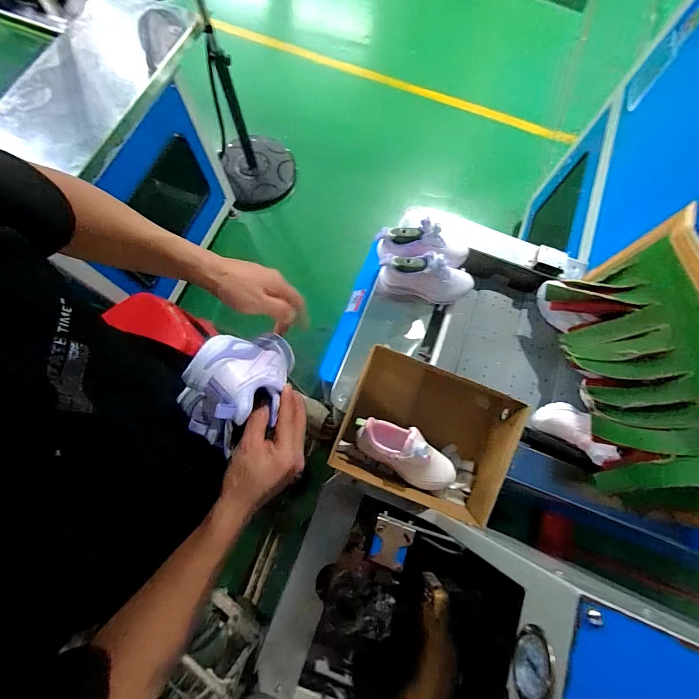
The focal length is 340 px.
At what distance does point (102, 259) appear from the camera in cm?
42.0

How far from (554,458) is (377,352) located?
1.510 ft

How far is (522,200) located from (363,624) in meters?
2.054

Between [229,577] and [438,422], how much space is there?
1026mm

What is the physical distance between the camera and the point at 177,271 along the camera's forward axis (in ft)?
1.401

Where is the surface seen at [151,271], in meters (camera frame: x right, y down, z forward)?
(-0.250, -0.099, 0.433)

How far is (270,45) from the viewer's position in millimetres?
2134

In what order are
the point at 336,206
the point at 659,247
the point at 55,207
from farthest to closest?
the point at 336,206 > the point at 659,247 > the point at 55,207

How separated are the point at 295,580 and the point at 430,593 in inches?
18.02

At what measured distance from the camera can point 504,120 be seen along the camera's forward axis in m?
2.034

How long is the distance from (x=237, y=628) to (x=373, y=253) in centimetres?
116.9

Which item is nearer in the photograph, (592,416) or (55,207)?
(55,207)

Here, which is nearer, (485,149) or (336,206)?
(485,149)

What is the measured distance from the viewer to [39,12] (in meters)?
1.022

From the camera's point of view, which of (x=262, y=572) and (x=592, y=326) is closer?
(x=592, y=326)

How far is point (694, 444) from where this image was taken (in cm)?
63.3

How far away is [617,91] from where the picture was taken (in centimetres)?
111.3

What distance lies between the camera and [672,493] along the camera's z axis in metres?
0.638

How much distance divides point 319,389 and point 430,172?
5.137 ft

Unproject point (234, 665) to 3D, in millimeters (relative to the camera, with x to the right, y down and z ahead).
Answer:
(-293, 804, 875)

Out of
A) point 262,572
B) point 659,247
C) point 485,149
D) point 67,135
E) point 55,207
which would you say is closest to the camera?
point 55,207

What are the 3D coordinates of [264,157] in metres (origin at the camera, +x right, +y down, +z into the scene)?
(-0.451, -1.016, 1.818)

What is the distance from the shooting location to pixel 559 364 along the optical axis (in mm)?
860
